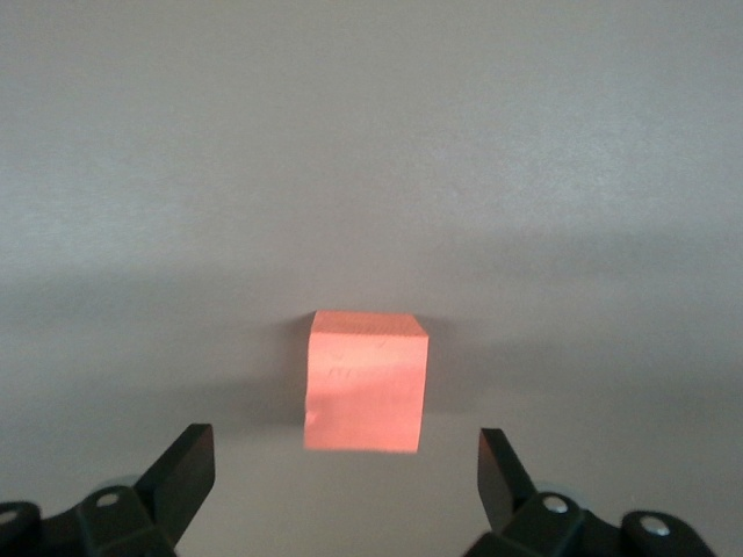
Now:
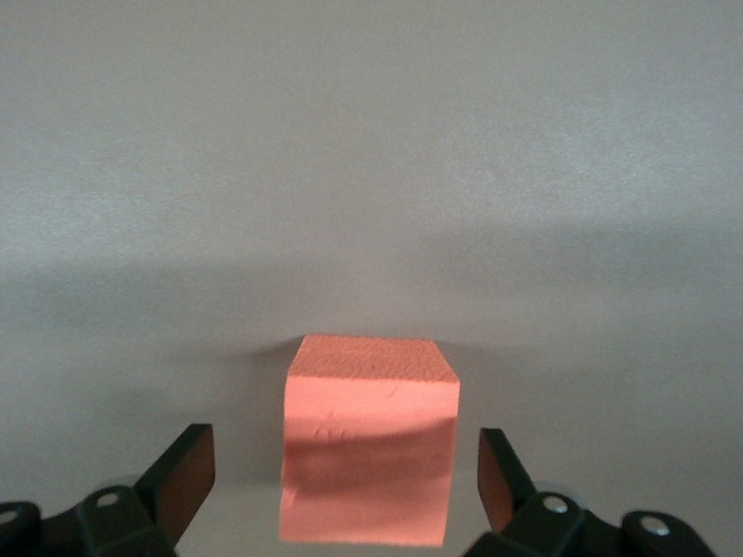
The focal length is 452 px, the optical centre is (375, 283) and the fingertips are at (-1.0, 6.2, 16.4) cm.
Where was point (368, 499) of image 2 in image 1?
[367, 418]
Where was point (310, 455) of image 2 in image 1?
[326, 387]
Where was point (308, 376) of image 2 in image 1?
[324, 333]
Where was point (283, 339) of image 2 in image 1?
[299, 314]
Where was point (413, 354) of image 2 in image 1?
[397, 322]
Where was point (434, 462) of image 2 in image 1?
[411, 391]
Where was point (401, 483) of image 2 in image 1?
[389, 407]
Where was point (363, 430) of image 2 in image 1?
[362, 370]
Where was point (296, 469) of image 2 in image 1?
[316, 397]
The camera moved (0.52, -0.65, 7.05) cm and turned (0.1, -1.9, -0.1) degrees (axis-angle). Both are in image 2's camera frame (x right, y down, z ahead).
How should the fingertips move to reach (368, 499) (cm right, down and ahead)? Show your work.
Same point in image 1: (367, 418)
Lens distortion: small
With the camera's turn undone = (367, 418) rotated by (-0.1, 1.9, 0.1) degrees = (382, 419)
Shift in y = 419 - 499 = -80 px
Pixels from centre = 419 - 283 = 136 px
Depth = (focal length * move down - pixels from centre * move ahead) / shift = (452 * (-0.65) - 136 * 7.05) / (-80) = (-293.8 - 958.8) / (-80) = -1252.6 / (-80) = 15.7 cm
Right of the camera = (x - centre x) * depth / focal length = (368 - 375) * 15.7 / 452 = -0.2 cm
Down from the camera = (y - centre y) * depth / focal length = (499 - 283) * 15.7 / 452 = 7.5 cm
Offset = (right, down, depth) - fingertips = (-0.2, 7.5, 15.7) - (-1.0, 6.2, 16.4) = (0.8, 1.3, -0.7) cm
If I closed now, would that point be between the fingertips? maybe
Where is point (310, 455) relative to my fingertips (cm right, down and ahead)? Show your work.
Same point in image 1: (326, 387)
Lens distortion: small
With the camera's turn undone = (326, 387) rotated by (-0.1, 1.9, 0.1) degrees = (341, 387)
Shift in y = 387 - 455 = -68 px
Pixels from centre = 387 - 283 = 104 px
Depth = (focal length * move down - pixels from centre * move ahead) / shift = (452 * (-0.65) - 104 * 7.05) / (-68) = (-293.8 - 733.2) / (-68) = -1027 / (-68) = 15.1 cm
Right of the camera = (x - centre x) * depth / focal length = (310 - 375) * 15.1 / 452 = -2.2 cm
Down from the camera = (y - centre y) * depth / focal length = (455 - 283) * 15.1 / 452 = 5.7 cm
Offset = (right, down, depth) - fingertips = (-2.2, 5.7, 15.1) - (-1.0, 6.2, 16.4) = (-1.2, -0.5, -1.3) cm
If I closed now, would that point be between the fingertips? yes
